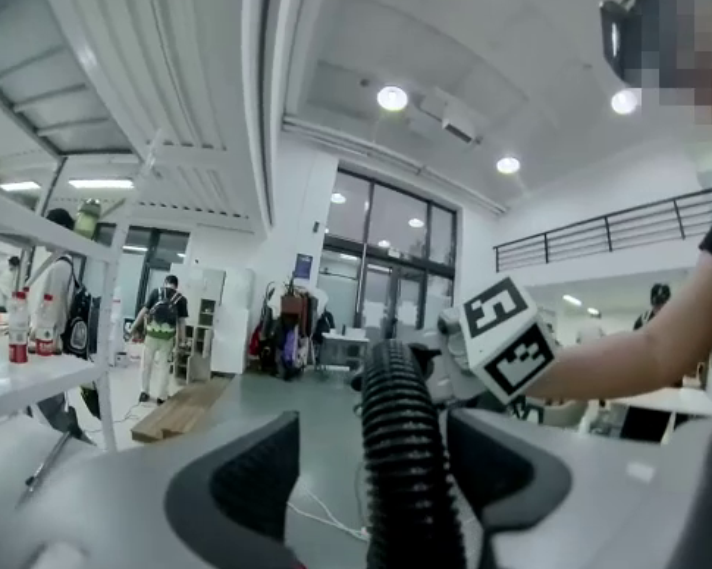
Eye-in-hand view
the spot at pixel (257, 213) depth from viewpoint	10 feet
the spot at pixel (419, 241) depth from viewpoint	17 feet
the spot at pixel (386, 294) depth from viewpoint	16 feet
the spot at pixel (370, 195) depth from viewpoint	17 feet
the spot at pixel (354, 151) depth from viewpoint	15 feet
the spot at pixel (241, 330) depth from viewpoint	10 feet
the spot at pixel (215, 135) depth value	6 feet
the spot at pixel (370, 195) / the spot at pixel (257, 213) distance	10 feet
